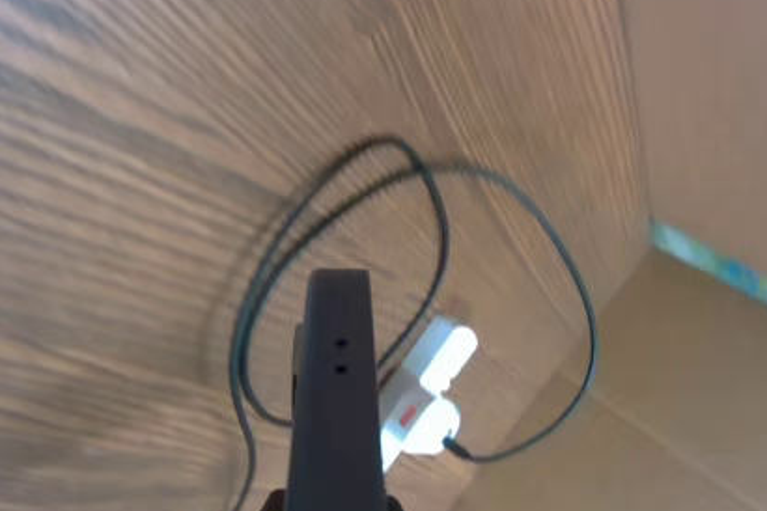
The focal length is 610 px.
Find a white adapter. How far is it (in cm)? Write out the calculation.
Location: (418, 413)
Edge pixels: (410, 451), (439, 318)
Span in the image = sqrt((439 - 410)^2 + (451 - 318)^2) = 136 px
Actual span ≈ 11.0 cm
Depth = focal length * actual span / span in the image = 610 * 11.0 / 136 = 49.3 cm
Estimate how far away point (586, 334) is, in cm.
83.5
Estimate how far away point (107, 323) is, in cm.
28.4
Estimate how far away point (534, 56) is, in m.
0.40
